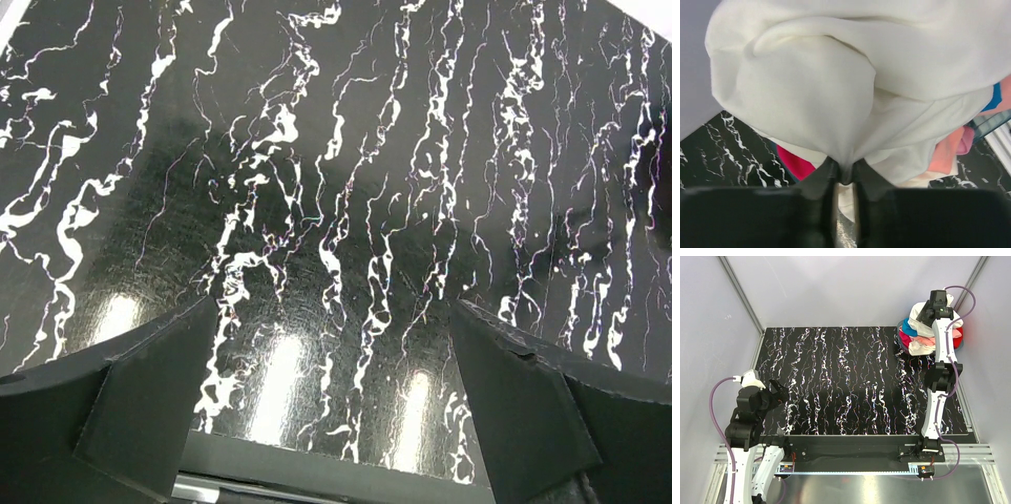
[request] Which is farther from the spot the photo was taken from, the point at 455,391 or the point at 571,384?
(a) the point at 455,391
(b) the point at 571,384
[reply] a
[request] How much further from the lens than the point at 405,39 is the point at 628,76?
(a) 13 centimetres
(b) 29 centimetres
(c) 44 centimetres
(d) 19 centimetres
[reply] a
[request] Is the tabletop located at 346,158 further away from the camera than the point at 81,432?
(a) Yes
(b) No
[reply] a
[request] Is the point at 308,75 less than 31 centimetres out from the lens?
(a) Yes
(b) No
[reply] b
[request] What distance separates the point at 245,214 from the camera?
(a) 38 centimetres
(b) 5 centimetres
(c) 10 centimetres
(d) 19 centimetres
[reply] a
